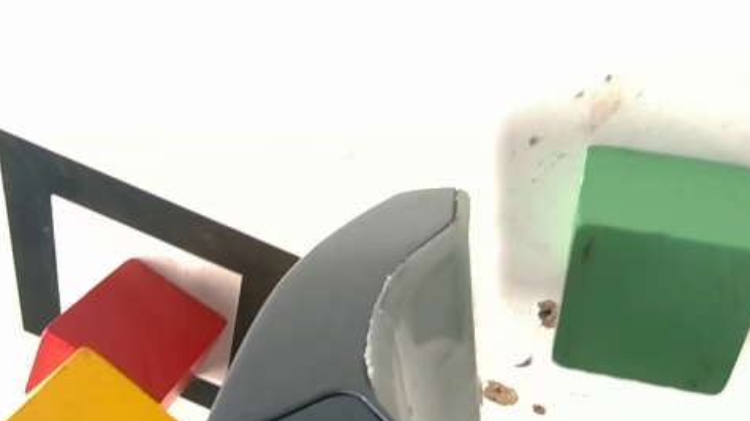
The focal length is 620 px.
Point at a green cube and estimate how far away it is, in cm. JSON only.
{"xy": [666, 268], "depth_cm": 12.6}
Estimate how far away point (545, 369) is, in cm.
20.1
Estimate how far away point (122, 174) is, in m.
0.195
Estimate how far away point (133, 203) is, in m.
0.201
